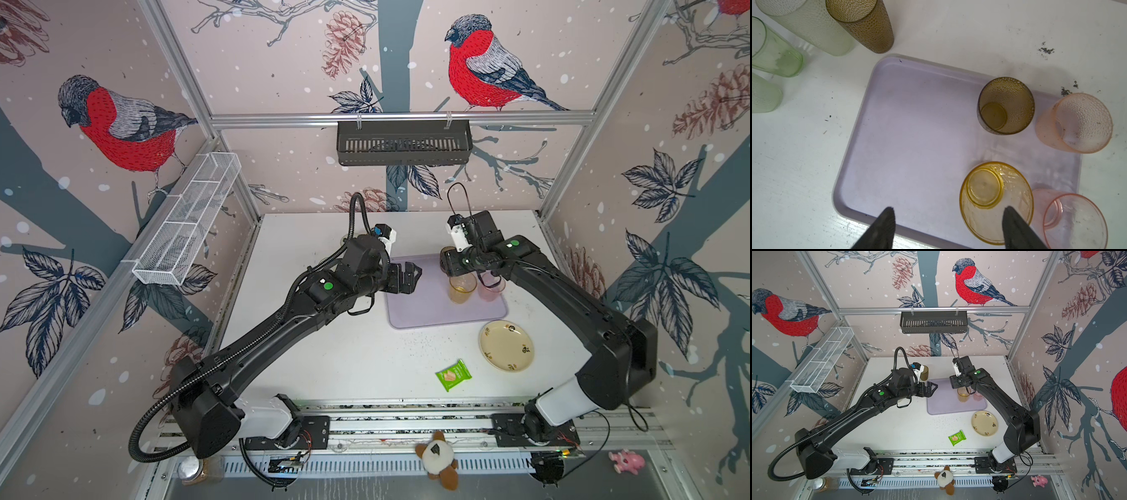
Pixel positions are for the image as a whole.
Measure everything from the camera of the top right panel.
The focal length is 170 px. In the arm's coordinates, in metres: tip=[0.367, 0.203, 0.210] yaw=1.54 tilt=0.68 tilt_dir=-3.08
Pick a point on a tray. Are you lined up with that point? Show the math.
Tray: at (917, 140)
Where the gripper would land if it went straight down: (956, 176)
Gap right in the image: about -0.066 m
Gap up in the image: about 0.057 m
Image right, in the arm's axes = (cos(yaw), sin(yaw)) = (cos(1.54), sin(1.54)) = (0.031, 1.000)
Image up, in the arm's axes = (-sin(yaw), cos(yaw)) = (-1.000, 0.031)
Move = gap right * image right + gap up * image up = -0.066 * (0.031, 1.000) + 0.057 * (-1.000, 0.031) = (-0.059, -0.064) m
New position = tip + move = (0.367, 0.203) + (-0.059, -0.064) = (0.308, 0.139) m
Distance to move = sqrt((-0.059)^2 + (-0.064)^2) = 0.087 m
Lined up (within 0.02 m)? 0.087 >= 0.02, so no
